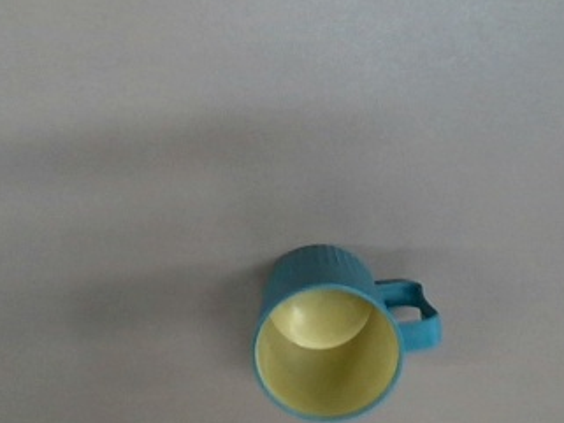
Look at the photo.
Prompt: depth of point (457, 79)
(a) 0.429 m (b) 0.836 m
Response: a

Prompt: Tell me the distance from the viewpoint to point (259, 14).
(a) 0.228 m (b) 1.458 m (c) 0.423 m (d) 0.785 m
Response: c

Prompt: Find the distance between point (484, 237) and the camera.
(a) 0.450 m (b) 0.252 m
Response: a

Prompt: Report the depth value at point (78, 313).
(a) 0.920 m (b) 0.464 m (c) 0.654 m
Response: b

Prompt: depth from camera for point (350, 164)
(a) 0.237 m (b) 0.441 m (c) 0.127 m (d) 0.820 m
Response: b

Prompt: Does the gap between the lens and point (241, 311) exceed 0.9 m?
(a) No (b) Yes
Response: a

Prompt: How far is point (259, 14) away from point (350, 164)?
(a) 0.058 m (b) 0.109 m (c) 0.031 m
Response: b

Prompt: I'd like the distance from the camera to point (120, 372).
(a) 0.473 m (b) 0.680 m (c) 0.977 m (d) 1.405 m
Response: a

